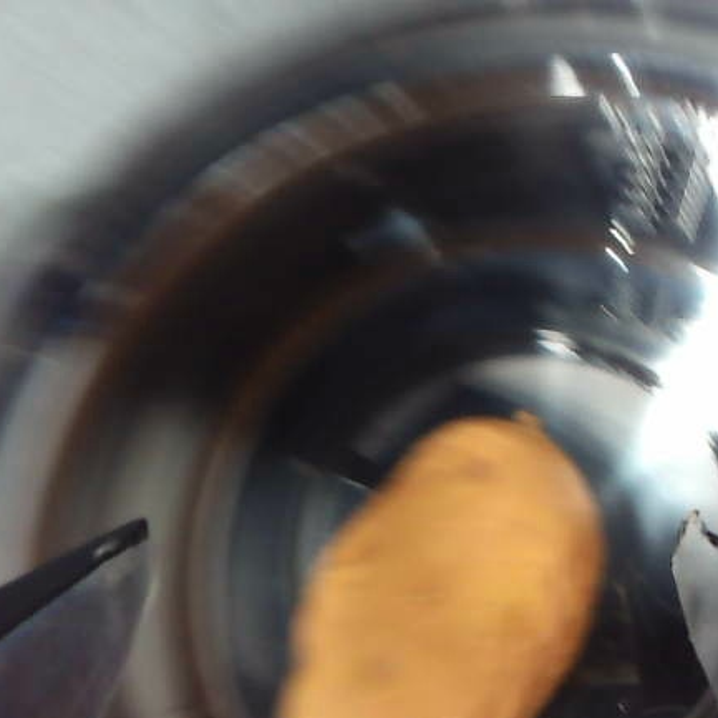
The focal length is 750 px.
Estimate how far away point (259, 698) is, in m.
0.20
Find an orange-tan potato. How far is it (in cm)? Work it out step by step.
Pixel: (445, 599)
Opposite edges: (331, 541), (552, 693)
Span in the image = √((552 − 331)² + (693 − 541)²) = 268 px
Actual span ≈ 5.7 cm
Depth = focal length × actual span ÷ span in the image = 750 × 5.7 ÷ 268 = 16.0 cm
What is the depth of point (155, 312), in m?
0.19
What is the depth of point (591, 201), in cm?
19.0
